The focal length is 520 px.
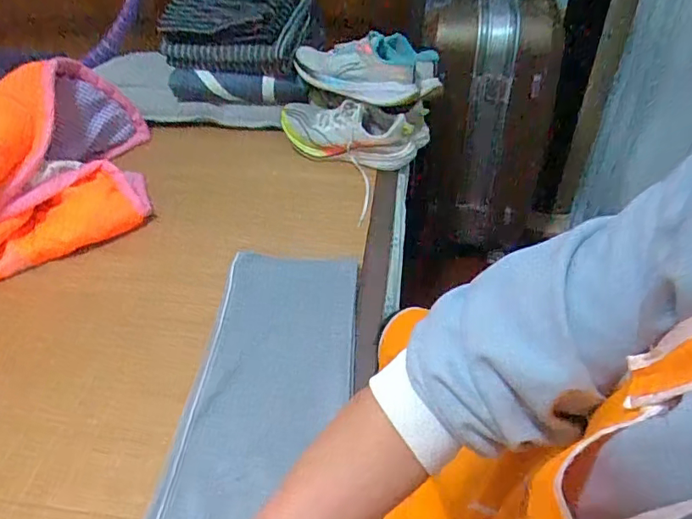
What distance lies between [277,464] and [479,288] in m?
0.431

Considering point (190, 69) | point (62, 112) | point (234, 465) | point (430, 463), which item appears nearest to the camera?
point (430, 463)

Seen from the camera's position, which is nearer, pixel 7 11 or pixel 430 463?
pixel 430 463

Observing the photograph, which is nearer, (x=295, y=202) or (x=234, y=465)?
(x=234, y=465)

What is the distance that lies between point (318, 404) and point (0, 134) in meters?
0.658

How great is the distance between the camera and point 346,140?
0.978 meters

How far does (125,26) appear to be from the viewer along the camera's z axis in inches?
44.56

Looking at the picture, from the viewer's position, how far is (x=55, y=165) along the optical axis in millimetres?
927

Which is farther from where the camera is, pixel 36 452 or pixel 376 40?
pixel 376 40

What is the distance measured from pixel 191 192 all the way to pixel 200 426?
0.516 metres

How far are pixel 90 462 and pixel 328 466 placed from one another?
1.537 ft

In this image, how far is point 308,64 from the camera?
3.364 feet

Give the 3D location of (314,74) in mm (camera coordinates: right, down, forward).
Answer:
(-61, -356, 1007)

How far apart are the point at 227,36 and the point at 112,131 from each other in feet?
0.997

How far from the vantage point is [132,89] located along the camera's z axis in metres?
1.152

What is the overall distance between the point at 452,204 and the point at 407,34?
43.7 centimetres

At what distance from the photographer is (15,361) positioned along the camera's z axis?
76.3 cm

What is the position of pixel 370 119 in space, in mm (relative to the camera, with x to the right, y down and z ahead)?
(47, -271, 1011)

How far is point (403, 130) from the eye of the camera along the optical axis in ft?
3.183

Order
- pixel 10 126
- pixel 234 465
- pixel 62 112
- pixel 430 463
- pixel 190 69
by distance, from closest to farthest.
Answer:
pixel 430 463 → pixel 234 465 → pixel 10 126 → pixel 62 112 → pixel 190 69

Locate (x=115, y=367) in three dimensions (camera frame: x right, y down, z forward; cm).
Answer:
(-33.4, 15.7, 76.0)

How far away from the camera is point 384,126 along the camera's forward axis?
1026mm

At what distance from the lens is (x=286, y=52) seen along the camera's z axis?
100.2cm
